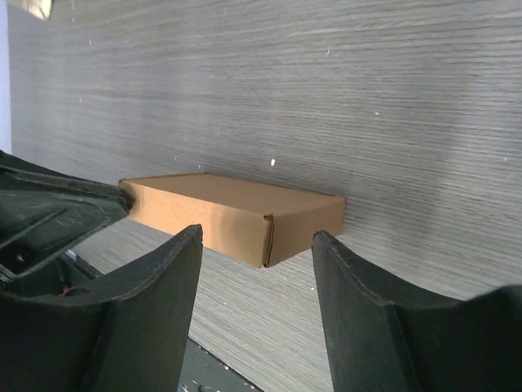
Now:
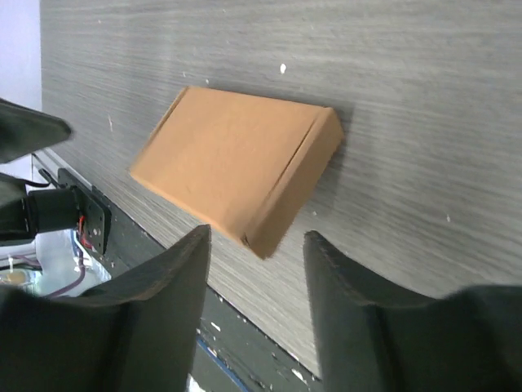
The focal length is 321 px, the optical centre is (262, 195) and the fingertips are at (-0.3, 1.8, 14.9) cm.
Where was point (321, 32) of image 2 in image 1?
[305, 136]
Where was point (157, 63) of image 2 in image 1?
[146, 145]
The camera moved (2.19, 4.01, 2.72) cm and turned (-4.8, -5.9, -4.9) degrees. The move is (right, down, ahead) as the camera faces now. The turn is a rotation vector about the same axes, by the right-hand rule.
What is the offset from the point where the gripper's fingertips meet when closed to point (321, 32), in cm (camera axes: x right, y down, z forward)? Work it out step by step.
Same point in image 1: (305, 136)
Lens distortion: small
Corrected for the turn = (305, 136) rotated by (4.8, 5.9, 4.9) degrees = (347, 112)
Disparity in y = 112 - 32 = 80 px
Pixels from centre = 112 - 195 = -83 px
Depth = (focal length × move down - pixels from centre × move ahead) / disparity = (321 × 4.01 - (-83) × 2.72) / 80 = (1287.21 - (-225.76)) / 80 = 1512.97 / 80 = 18.9 cm
Right of the camera ≈ 3.6 cm
Down from the camera ≈ -9.7 cm
From the fingertips = (right, down, depth) - fingertips = (3.6, -9.7, 18.9) - (-0.3, 1.8, 14.9) = (3.9, -11.5, 4.0) cm
Would closing now pinch that exact spot? no
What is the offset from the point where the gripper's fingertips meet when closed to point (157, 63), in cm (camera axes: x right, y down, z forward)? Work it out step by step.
Same point in image 1: (146, 145)
Lens distortion: small
Corrected for the turn = (146, 145) rotated by (4.8, 5.9, 4.9) degrees = (186, 111)
Disparity in y = 111 - 63 = 48 px
Pixels from centre = 111 - 195 = -84 px
Depth = (focal length × move down - pixels from centre × move ahead) / disparity = (321 × 4.01 - (-84) × 2.72) / 48 = (1287.21 - (-228.48)) / 48 = 1515.69 / 48 = 31.6 cm
Right of the camera ≈ -10.4 cm
Down from the camera ≈ -13.2 cm
From the fingertips = (right, down, depth) - fingertips = (-10.4, -13.2, 31.6) - (-0.3, 1.8, 14.9) = (-10.1, -15.0, 16.7) cm
Would closing now pinch that exact spot? no
